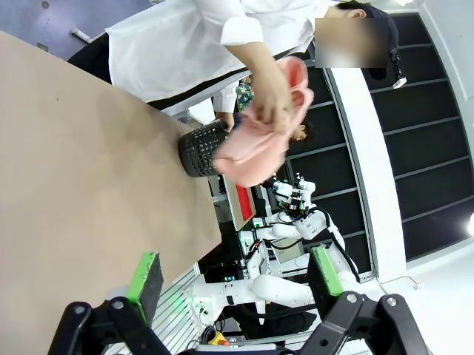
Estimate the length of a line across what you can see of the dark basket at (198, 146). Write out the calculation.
True span ≈ 19.7 cm
Edge pixels: (199, 128), (211, 175)
Span in the image = sqrt((211 - 199)^2 + (175 - 128)^2) = 49 px
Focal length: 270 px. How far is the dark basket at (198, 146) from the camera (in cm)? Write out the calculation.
Distance from the camera = focal length * true span / span in the image = 270 * 19.7 / 49 = 108.6 cm
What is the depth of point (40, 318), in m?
0.303
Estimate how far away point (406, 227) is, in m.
4.129
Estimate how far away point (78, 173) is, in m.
0.489
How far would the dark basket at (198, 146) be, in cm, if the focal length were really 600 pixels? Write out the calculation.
Distance from the camera = focal length * true span / span in the image = 600 * 19.7 / 49 = 241.2 cm
